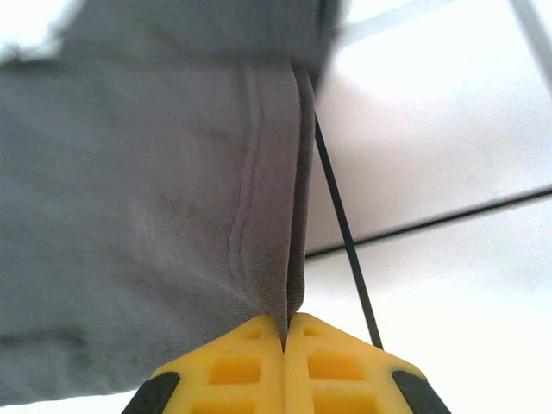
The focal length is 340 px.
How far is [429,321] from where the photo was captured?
14.2cm

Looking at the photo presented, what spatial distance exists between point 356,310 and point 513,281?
63 millimetres

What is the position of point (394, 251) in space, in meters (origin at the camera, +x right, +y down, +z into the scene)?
(0.053, 0.018, 0.150)

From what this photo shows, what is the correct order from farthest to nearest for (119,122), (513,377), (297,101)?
(119,122) > (297,101) > (513,377)

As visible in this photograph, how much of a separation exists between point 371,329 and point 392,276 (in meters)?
0.025

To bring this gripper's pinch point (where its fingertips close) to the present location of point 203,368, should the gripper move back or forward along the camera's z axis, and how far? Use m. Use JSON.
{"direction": "back", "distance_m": 0.027}

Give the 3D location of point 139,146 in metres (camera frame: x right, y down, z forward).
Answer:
(-0.077, -0.037, 0.193)

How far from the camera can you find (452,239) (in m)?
0.144

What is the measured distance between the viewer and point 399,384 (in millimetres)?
58

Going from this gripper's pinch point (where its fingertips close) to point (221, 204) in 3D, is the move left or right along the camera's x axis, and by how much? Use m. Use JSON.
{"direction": "left", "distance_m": 0.030}

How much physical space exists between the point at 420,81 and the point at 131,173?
15.9cm

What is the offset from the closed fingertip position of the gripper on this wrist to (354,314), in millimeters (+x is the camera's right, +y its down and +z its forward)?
(33, 12, 58)

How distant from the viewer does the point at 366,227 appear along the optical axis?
6.12 inches

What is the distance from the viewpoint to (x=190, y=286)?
0.175 meters

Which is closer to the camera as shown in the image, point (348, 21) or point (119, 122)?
point (348, 21)

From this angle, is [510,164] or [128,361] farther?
[128,361]

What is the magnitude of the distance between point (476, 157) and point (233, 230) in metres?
0.115

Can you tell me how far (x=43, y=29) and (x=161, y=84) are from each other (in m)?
0.126

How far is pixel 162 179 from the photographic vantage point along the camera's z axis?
0.611ft

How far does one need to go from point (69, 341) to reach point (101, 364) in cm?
2.6

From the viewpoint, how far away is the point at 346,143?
0.165 meters

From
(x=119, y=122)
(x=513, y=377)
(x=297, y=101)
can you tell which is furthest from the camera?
(x=119, y=122)

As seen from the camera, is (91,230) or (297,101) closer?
(297,101)

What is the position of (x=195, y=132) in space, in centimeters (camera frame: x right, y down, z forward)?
(-4.3, -4.2, 18.3)

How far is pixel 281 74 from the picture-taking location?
0.559 feet

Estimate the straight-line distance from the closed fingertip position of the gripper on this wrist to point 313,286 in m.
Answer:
0.067

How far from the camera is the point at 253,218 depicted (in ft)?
0.537
